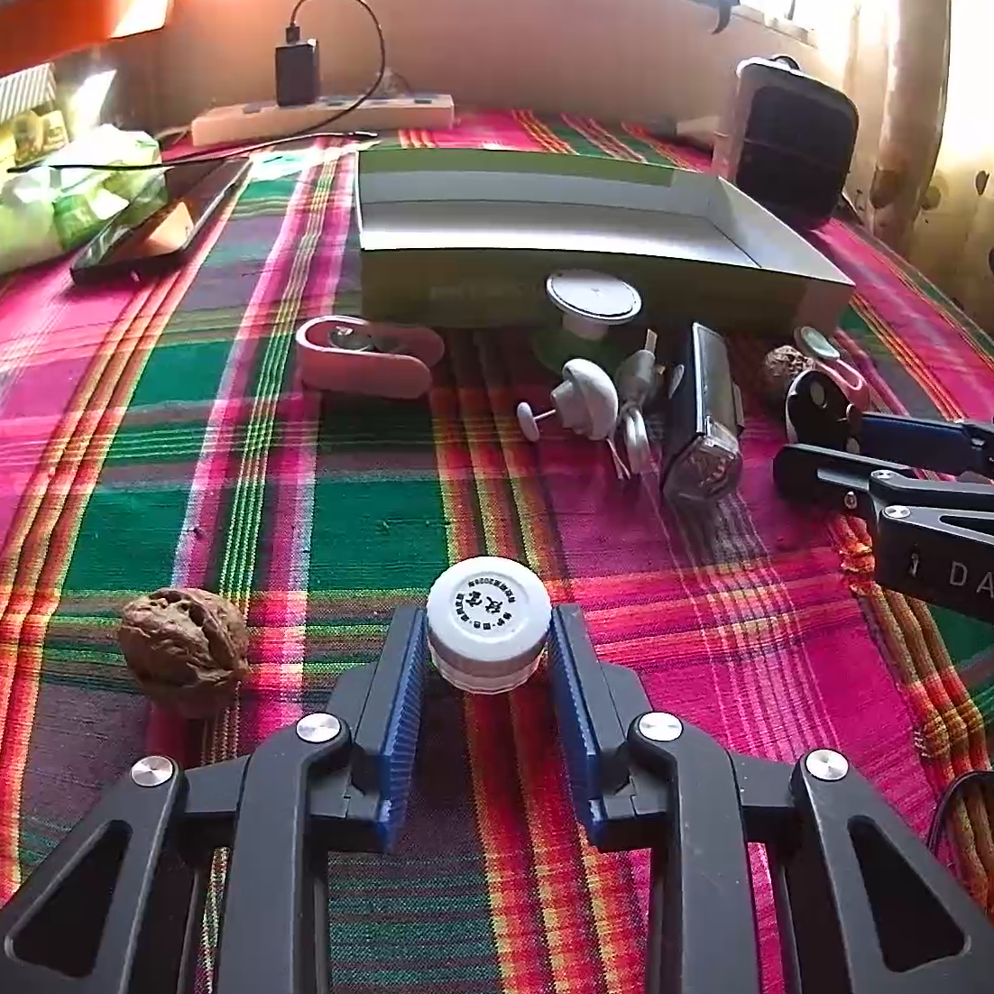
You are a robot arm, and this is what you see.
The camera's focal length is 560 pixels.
Input: Depth-wise, the white power strip at column 248, row 121 or the black phone at column 162, row 222: which comes first?
Output: Going with the black phone.
Input: Would you mind estimating how wide the white bottle cap at column 488, row 613 is?
Output: Looks like 25 mm.
Input: how far between the white power strip at column 248, row 121 and the black phone at column 162, row 222
Output: Approximately 239 mm.
Input: From the camera, how far is the white bottle cap at column 488, row 613?
Output: The camera is 115 mm from the white bottle cap at column 488, row 613.
